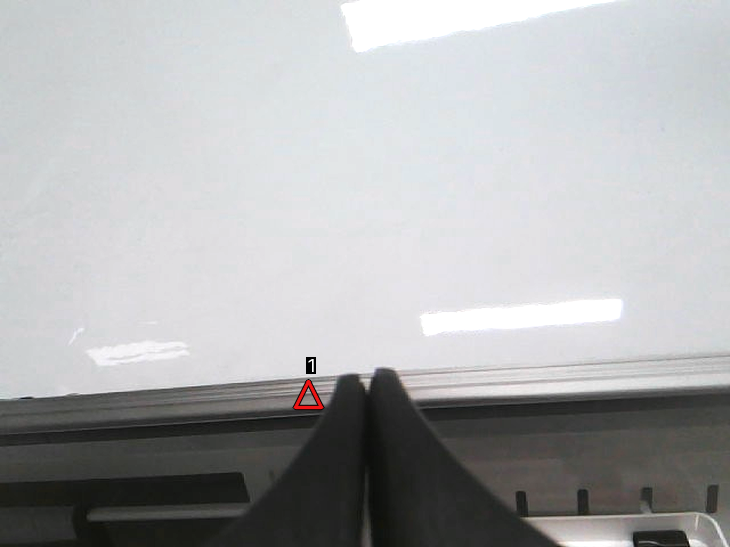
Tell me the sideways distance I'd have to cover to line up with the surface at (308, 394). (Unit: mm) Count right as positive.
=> -34
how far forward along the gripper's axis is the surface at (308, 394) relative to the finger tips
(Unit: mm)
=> 179
